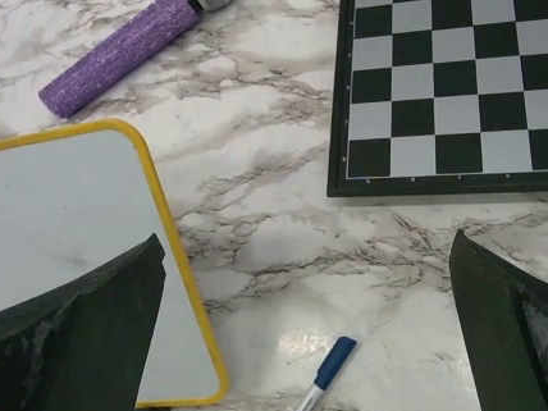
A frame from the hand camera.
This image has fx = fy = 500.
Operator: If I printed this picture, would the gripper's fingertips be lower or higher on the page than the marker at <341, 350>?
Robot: Higher.
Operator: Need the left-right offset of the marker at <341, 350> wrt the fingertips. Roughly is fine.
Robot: Right by 0.02 metres.
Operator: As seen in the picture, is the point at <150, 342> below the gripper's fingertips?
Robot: Yes.
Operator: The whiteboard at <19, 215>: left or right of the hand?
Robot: Left.
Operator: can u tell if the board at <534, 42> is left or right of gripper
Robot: Right.
